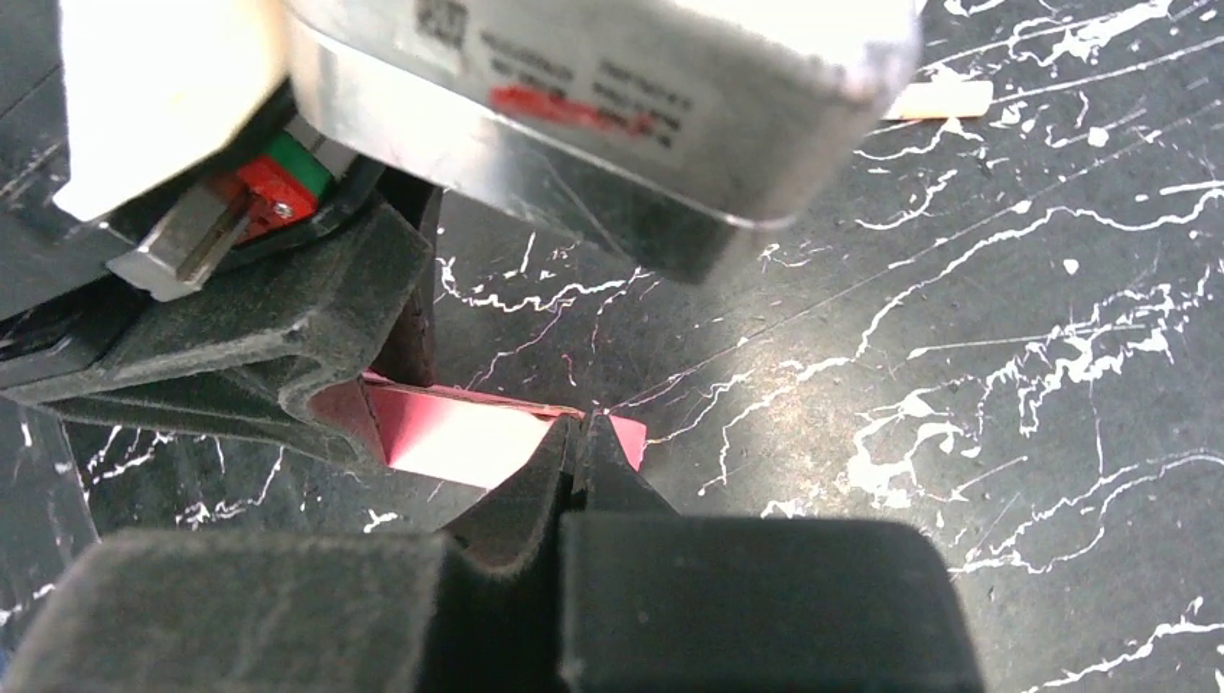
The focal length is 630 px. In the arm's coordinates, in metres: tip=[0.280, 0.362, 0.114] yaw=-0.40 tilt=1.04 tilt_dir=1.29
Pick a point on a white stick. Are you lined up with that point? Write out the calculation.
White stick: pixel (937, 98)
Spot straight below the gripper: (640, 436)
Error right in the image ≈ 0.114 m
Error up in the image ≈ 0.121 m
Image right, in the arm's axes = (cos(yaw), sin(yaw)) = (cos(-0.40), sin(-0.40)) = (0.921, -0.389)
Image up, in the arm's axes = (-sin(yaw), cos(yaw)) = (0.389, 0.921)
Move = error right · image right + error up · image up = 0.114 · (0.921, -0.389) + 0.121 · (0.389, 0.921) = (0.152, 0.067) m
New position = tip + move = (0.280, 0.362) + (0.152, 0.067) = (0.432, 0.429) m
Length of the move = √(0.152² + 0.067²) = 0.166 m
Lined up (within 0.02 m)? 0.166 ≥ 0.02, so no
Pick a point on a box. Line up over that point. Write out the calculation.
Box: pixel (446, 433)
Spot straight below the gripper: (640, 436)
Error right in the image ≈ -0.041 m
Error up in the image ≈ -0.001 m
Image right, in the arm's axes = (cos(yaw), sin(yaw)) = (cos(-0.40), sin(-0.40)) = (0.921, -0.389)
Image up, in the arm's axes = (-sin(yaw), cos(yaw)) = (0.389, 0.921)
Move = error right · image right + error up · image up = -0.041 · (0.921, -0.389) + (-0.001) · (0.389, 0.921) = (-0.038, 0.015) m
New position = tip + move = (0.280, 0.362) + (-0.038, 0.015) = (0.242, 0.377) m
Length of the move = √((-0.038)² + 0.015²) = 0.041 m
Lined up already (within 0.02 m)? 0.041 ≥ 0.02, so no
